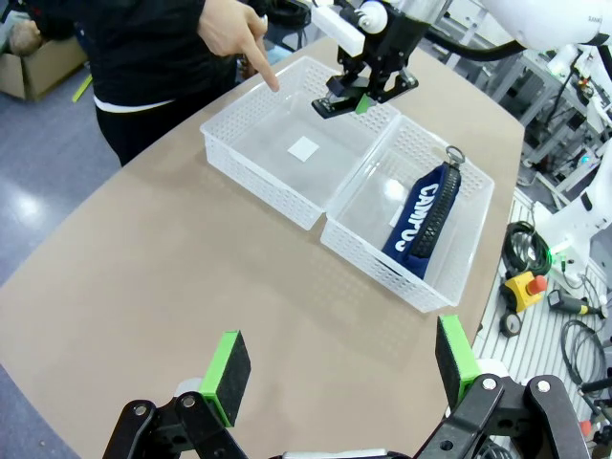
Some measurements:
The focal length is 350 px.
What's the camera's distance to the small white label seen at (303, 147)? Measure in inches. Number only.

23.0

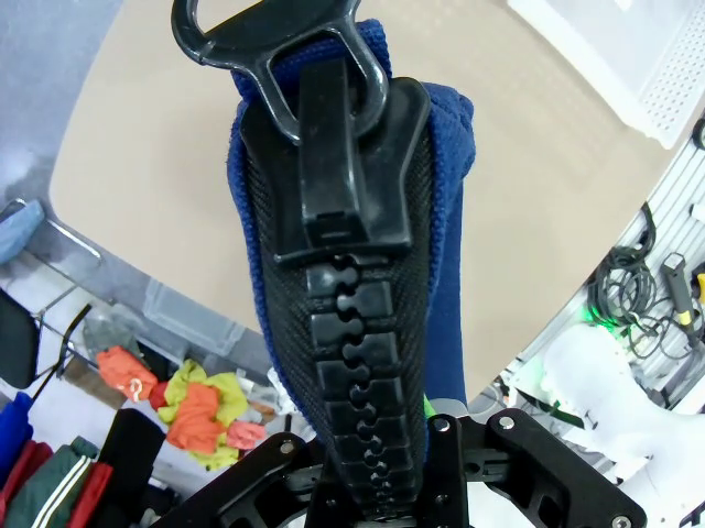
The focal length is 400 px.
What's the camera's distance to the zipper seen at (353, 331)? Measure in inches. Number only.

2.4

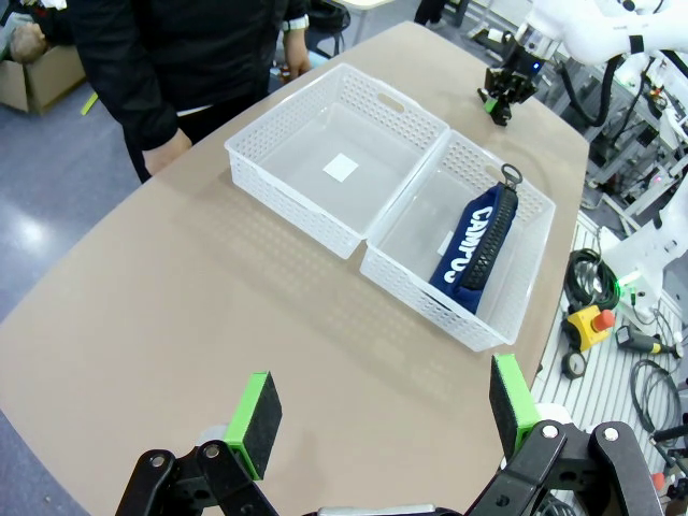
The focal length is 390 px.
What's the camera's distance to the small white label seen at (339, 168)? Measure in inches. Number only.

22.9

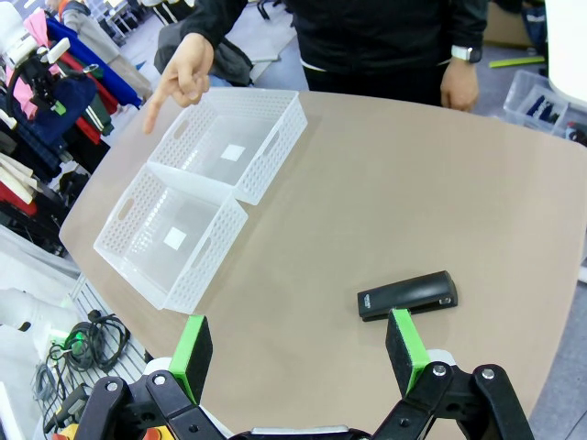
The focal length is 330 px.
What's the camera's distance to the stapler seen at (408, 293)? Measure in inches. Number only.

13.9

